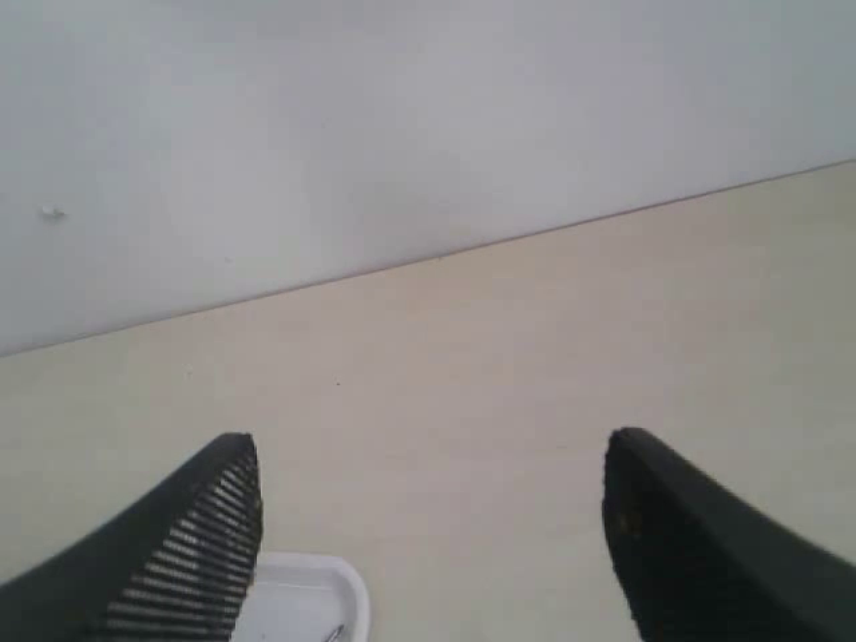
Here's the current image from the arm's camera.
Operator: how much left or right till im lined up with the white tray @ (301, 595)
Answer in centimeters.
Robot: left: 6.6
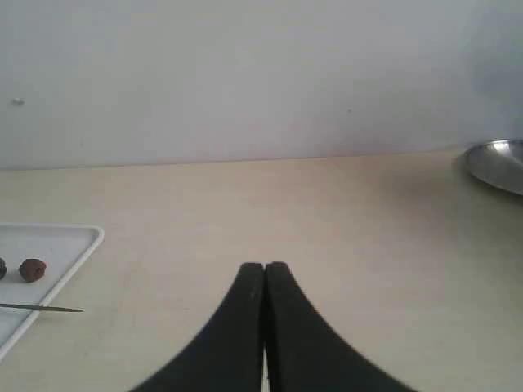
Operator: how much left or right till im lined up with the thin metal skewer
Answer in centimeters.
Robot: left: 21.4
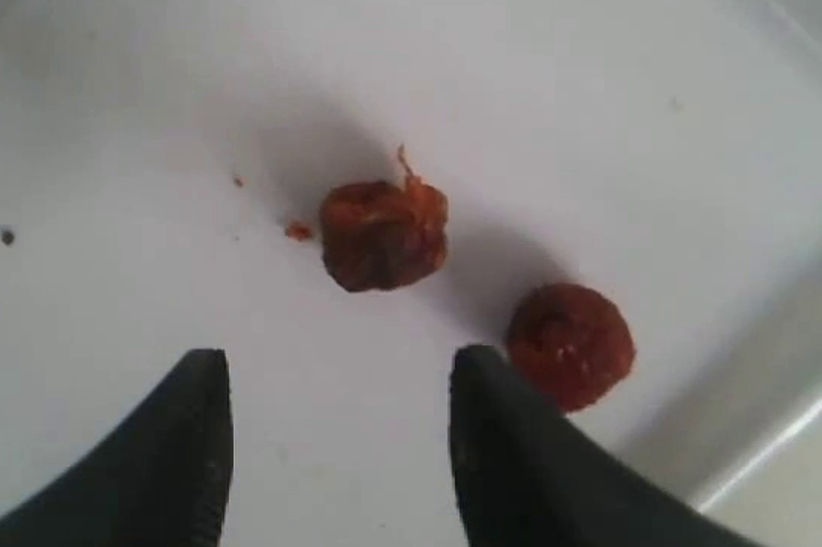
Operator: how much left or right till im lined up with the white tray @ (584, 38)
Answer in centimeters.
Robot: right: 5.1
